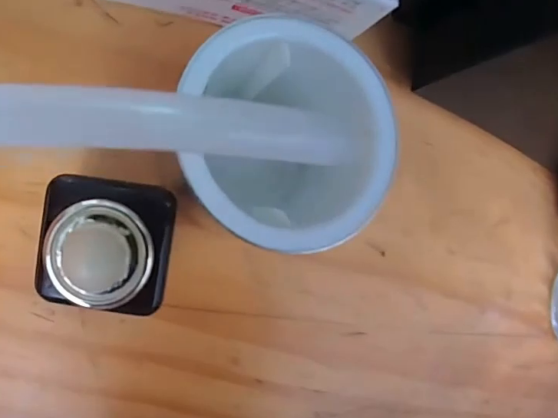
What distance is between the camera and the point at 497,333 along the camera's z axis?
0.166 metres

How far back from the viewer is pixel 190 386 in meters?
0.131

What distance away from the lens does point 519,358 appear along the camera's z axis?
0.560 feet

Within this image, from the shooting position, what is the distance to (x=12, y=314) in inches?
4.54

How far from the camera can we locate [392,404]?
0.152m
